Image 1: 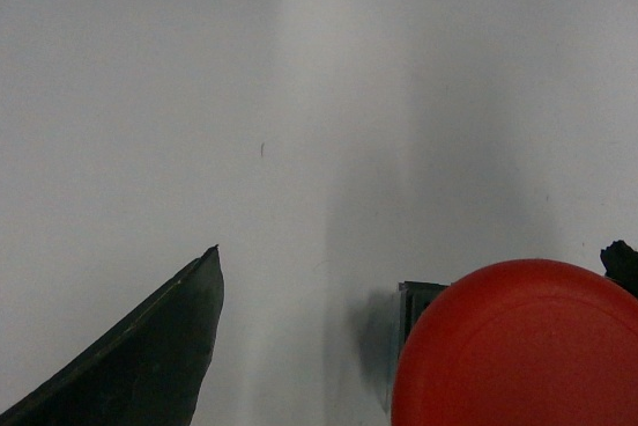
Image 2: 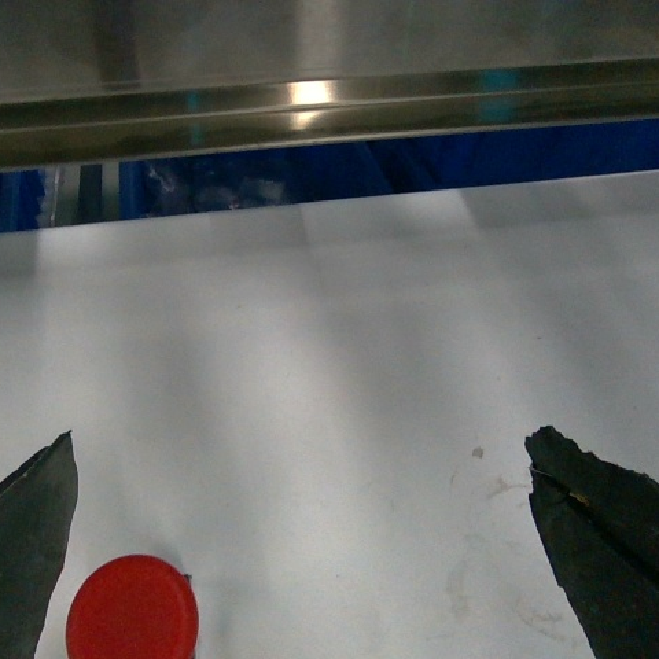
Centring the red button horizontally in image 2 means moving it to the right.
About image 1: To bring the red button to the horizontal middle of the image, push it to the left.
